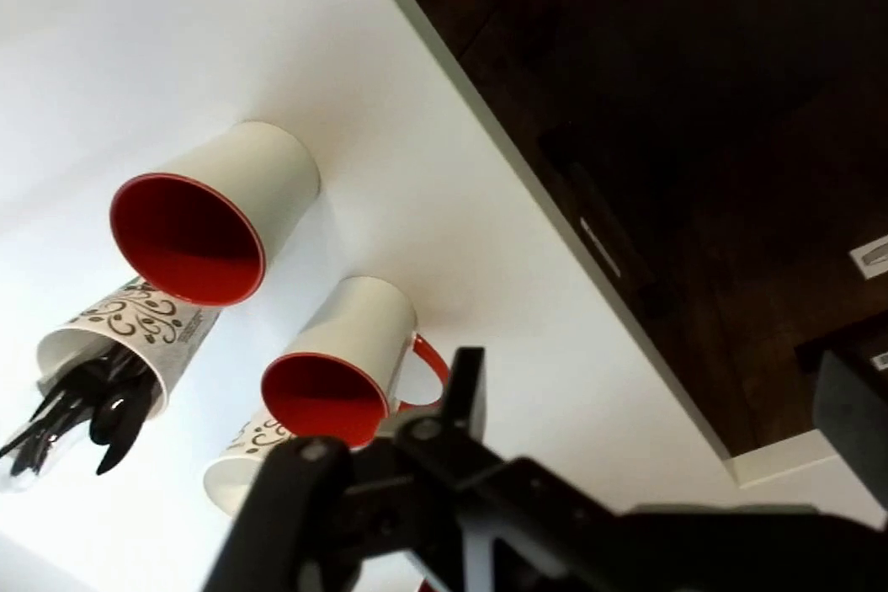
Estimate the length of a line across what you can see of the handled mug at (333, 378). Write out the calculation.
Physical size ≈ 13.0 cm
Opposite edges: (279, 421), (415, 315)
Apparent size = √((415 − 279)² + (421 − 315)²) = 172 px
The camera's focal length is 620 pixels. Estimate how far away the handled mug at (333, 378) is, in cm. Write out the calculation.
Distance from the camera = focal length × physical size ÷ apparent size = 620 × 13.0 ÷ 172 = 46.9 cm
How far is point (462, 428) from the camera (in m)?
0.122
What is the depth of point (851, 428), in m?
0.143
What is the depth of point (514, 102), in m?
0.552
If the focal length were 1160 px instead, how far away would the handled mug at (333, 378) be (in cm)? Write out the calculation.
Distance from the camera = focal length × physical size ÷ apparent size = 1160 × 13.0 ÷ 172 = 87.7 cm
